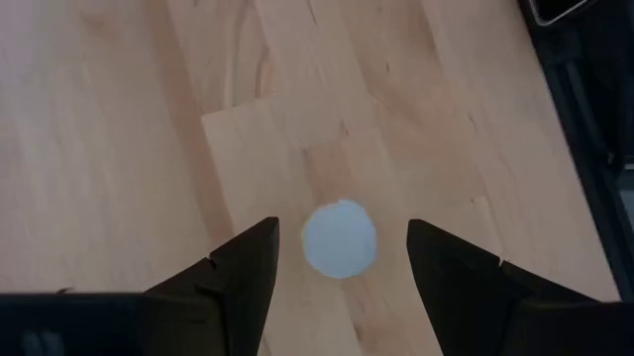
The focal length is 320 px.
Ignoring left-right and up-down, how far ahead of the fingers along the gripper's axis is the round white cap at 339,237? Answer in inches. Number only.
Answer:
0.2
